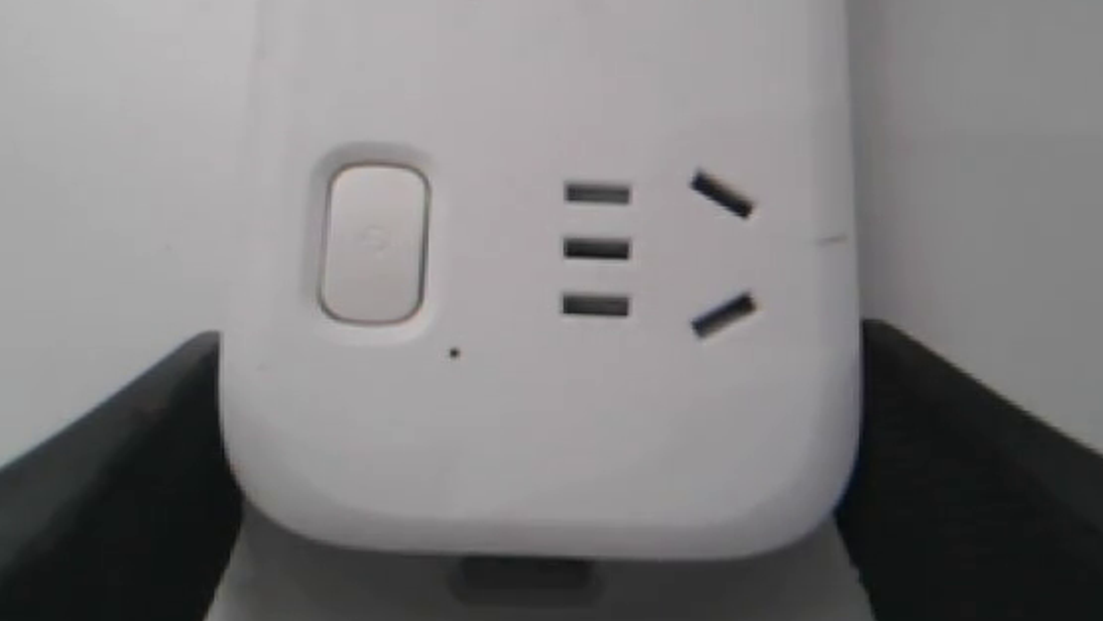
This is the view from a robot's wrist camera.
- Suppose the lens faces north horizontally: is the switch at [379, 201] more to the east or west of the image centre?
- west
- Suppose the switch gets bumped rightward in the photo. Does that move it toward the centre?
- yes
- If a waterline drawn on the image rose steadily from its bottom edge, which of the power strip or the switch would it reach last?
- the switch
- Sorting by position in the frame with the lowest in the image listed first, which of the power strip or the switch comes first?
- the power strip
